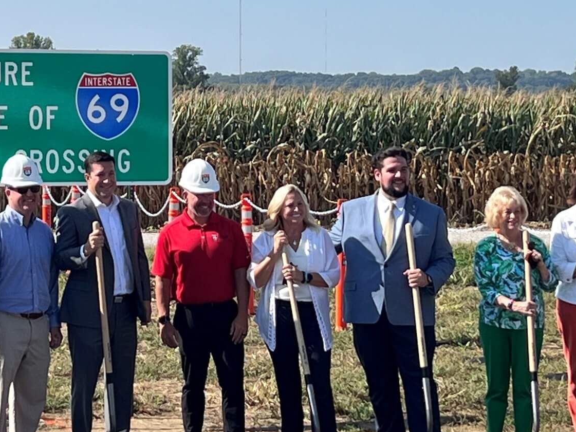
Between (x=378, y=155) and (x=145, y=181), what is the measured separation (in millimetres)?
1994

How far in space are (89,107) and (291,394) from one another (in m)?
2.71

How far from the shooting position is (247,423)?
9.55m

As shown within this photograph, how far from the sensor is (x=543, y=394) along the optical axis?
10043 millimetres

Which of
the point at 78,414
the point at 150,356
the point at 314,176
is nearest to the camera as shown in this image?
the point at 78,414

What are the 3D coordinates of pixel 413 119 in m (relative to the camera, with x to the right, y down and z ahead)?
(2.58, -1.99, 26.36)

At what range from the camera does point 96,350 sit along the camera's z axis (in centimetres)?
783

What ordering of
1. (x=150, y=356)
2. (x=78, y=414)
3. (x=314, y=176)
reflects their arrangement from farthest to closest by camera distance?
(x=314, y=176) → (x=150, y=356) → (x=78, y=414)

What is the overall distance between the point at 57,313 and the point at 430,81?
23.0m

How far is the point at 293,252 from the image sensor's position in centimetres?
803

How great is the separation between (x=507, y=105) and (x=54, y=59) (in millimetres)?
18611

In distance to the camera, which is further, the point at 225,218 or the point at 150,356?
the point at 150,356

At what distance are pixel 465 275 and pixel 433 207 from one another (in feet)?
28.6

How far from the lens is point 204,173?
7.96m

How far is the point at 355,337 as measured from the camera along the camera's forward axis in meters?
8.20

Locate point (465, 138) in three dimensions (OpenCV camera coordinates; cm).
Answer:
(360, -158, 2620)

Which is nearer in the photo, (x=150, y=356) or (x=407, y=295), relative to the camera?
(x=407, y=295)

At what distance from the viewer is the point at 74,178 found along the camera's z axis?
928 cm

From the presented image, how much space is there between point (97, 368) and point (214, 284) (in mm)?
895

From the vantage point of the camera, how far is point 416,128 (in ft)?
86.1

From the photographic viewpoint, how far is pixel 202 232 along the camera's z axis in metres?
8.06

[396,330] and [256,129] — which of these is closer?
[396,330]

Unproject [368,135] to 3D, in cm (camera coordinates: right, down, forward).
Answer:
(163, -165, 2615)
